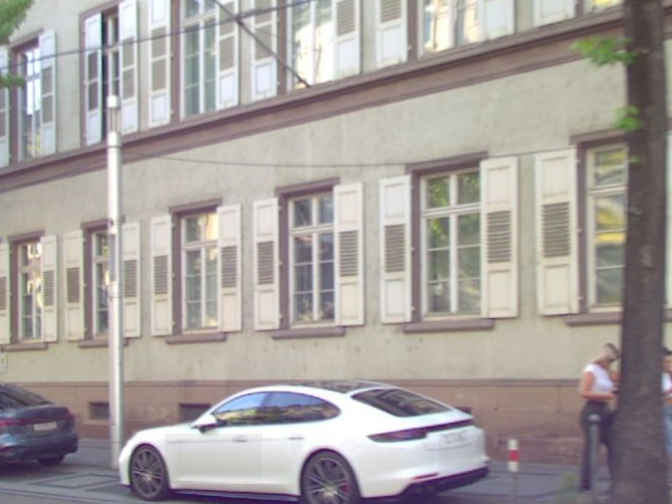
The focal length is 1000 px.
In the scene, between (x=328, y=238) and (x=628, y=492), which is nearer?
(x=628, y=492)

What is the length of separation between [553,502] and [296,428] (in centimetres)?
291

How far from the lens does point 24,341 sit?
23.5 m

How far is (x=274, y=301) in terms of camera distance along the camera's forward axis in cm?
1810

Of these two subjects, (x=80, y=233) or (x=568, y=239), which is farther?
(x=80, y=233)

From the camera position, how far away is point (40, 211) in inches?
903

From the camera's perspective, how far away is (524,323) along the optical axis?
1503cm

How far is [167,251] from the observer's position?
789 inches

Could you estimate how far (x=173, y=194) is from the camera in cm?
2007

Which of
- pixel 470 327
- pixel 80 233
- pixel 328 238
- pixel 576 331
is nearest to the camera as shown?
pixel 576 331

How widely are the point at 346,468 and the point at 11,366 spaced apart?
15.1 meters

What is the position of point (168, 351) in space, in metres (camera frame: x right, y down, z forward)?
(-3.37, 1.94, 19.88)

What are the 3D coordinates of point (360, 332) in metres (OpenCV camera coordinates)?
(0.39, 1.34, 16.88)

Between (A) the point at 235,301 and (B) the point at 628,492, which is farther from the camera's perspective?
(A) the point at 235,301

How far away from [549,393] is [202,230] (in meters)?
8.10

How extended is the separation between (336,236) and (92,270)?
7037 mm

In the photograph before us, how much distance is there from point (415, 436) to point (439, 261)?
6994mm

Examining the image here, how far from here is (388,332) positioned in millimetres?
16541

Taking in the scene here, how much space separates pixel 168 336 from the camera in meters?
19.8

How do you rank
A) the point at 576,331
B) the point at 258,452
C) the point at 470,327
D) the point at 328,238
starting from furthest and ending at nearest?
1. the point at 328,238
2. the point at 470,327
3. the point at 576,331
4. the point at 258,452

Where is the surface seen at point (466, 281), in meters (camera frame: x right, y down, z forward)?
(2.06, 0.47, 16.13)

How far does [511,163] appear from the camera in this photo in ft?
50.5

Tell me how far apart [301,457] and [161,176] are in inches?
428
